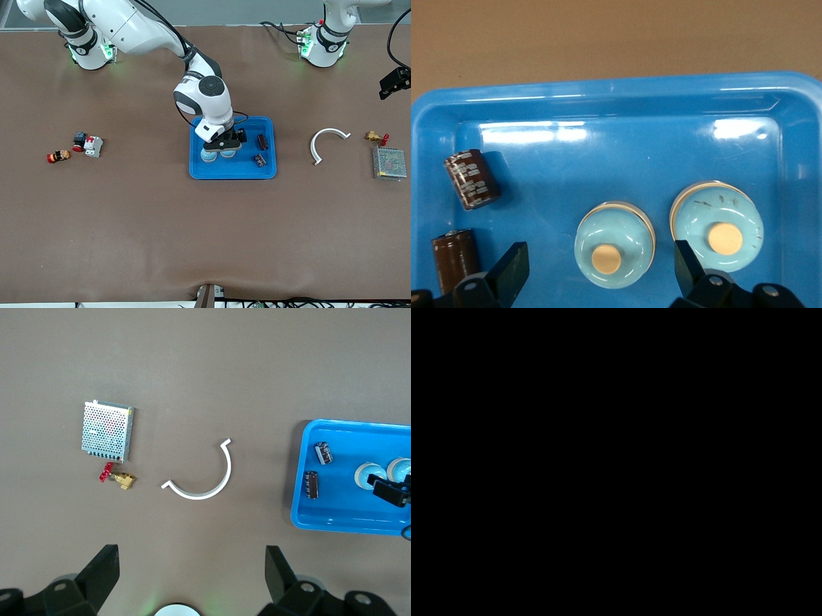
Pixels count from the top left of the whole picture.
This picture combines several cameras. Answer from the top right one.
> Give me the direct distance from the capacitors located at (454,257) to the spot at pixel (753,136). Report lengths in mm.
264 millimeters
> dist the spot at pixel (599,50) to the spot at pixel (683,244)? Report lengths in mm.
170 millimeters
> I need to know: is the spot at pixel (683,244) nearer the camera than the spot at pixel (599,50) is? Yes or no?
Yes
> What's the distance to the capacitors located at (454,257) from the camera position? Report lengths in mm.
208 millimeters
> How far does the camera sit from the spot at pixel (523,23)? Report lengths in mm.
230 millimeters
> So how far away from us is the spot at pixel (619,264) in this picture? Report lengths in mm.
165 millimeters
